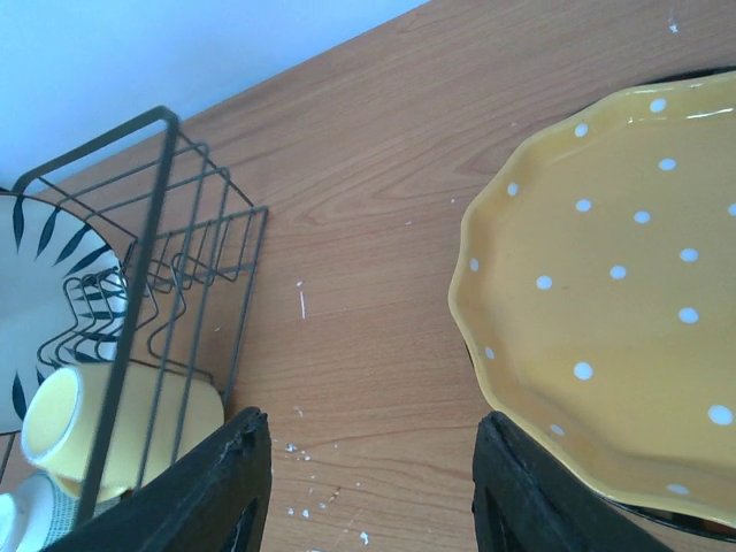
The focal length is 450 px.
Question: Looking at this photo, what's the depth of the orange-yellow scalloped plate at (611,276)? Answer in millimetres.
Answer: 204 mm

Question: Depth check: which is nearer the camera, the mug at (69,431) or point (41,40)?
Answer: the mug at (69,431)

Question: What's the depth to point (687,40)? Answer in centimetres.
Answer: 27.3 cm

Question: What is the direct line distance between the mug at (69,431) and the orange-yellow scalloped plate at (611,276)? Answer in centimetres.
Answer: 30.3 cm

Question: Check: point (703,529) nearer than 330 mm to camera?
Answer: yes

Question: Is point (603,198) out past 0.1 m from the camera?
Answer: yes

